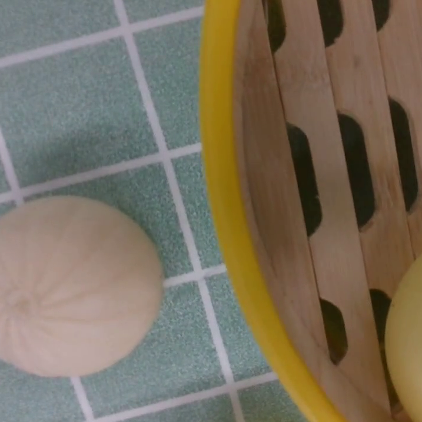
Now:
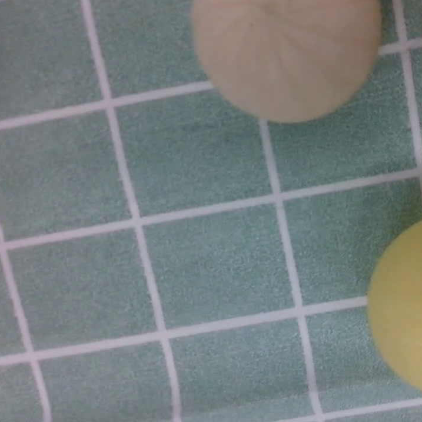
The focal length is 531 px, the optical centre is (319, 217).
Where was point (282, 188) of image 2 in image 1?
[95, 415]
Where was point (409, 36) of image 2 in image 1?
[203, 267]
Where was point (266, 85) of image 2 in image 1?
[34, 365]
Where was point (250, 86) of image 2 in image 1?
[20, 365]
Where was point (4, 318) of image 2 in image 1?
out of view
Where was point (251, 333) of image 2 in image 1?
out of view
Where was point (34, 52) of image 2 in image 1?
out of view
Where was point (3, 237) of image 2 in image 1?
out of view
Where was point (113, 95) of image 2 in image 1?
out of view
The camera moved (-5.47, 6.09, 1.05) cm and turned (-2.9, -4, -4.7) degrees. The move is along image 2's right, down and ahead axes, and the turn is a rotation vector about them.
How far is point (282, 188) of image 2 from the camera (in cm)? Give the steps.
In image 1: (95, 415)
Lens distortion: small
With the camera's turn undone = (95, 415) rotated by (2.9, 4, 4.7) degrees = (127, 364)
Parallax in y = 364 − 188 = 176 px
Pixels from centre = 364 − 217 = 147 px
Depth = (focal length × move down − pixels from centre × move ahead) ÷ parallax = (531 × 6.09 − 147 × 1.05) ÷ 176 = (3233.79 − 154.35) ÷ 176 = 3079.44 ÷ 176 = 17.5 cm
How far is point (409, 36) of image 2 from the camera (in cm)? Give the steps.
In image 1: (203, 267)
Lens distortion: small
With the camera's turn undone = (203, 267) rotated by (2.9, 4, 4.7) degrees = (239, 232)
Parallax in y = 232 − 36 = 196 px
Pixels from centre = 232 − 217 = 15 px
Depth = (focal length × move down − pixels from centre × move ahead) ÷ parallax = (531 × 6.09 − 15 × 1.05) ÷ 196 = (3233.79 − 15.75) ÷ 196 = 3218.04 ÷ 196 = 16.4 cm
